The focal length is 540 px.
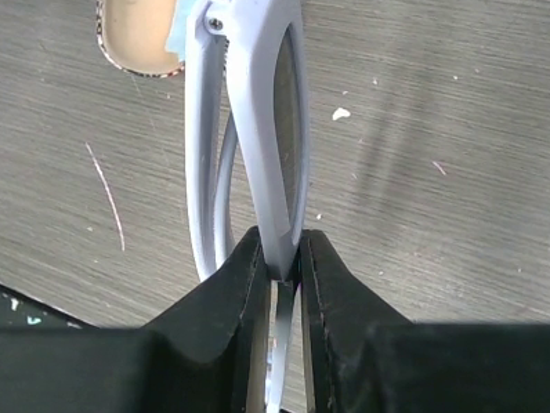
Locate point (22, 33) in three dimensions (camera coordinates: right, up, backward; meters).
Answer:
(-0.183, 0.126, -0.392)

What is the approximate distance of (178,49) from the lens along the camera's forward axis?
332 millimetres

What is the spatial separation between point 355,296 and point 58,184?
0.35 meters

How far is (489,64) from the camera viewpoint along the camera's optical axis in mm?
285

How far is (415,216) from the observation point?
310 millimetres

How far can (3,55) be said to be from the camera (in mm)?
400

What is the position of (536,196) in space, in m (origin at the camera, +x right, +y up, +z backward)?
(0.141, 0.005, -0.286)

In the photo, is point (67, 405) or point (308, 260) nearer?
point (67, 405)

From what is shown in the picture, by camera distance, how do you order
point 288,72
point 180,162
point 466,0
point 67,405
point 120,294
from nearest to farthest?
point 67,405 < point 288,72 < point 466,0 < point 180,162 < point 120,294

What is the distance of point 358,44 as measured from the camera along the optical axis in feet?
1.01

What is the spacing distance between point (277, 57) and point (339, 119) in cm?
22.6

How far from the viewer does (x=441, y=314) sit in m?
0.31

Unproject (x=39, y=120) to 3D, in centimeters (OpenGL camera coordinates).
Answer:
(-17.1, 6.2, -39.5)

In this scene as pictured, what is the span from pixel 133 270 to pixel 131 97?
0.12 meters

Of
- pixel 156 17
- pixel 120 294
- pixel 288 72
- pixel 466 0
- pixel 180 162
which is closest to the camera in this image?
pixel 288 72

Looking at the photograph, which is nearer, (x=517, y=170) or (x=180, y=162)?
(x=517, y=170)

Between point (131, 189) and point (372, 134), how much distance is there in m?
0.17

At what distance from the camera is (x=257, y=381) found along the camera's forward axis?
0.299 feet

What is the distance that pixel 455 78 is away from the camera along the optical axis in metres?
0.29

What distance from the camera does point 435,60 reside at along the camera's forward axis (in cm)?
29.5

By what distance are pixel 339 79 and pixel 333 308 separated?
245 mm

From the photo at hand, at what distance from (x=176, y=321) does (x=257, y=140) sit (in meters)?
0.03

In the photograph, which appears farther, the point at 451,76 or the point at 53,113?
the point at 53,113
